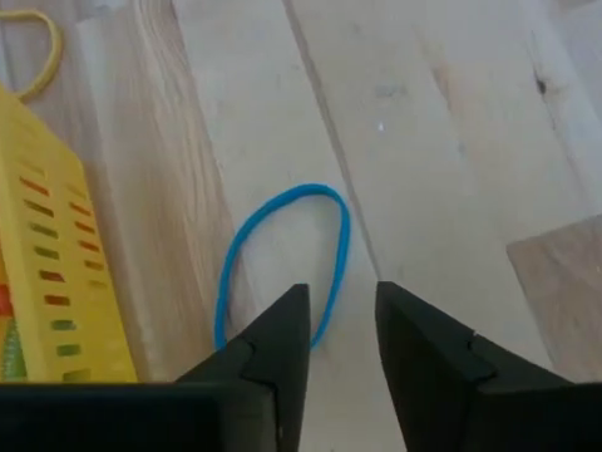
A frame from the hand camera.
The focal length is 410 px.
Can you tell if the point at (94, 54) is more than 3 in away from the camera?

yes

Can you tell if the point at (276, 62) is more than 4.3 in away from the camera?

yes

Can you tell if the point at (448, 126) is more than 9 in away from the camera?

no

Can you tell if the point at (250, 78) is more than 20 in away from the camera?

no

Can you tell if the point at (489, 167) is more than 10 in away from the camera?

no

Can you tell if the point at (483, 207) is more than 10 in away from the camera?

no

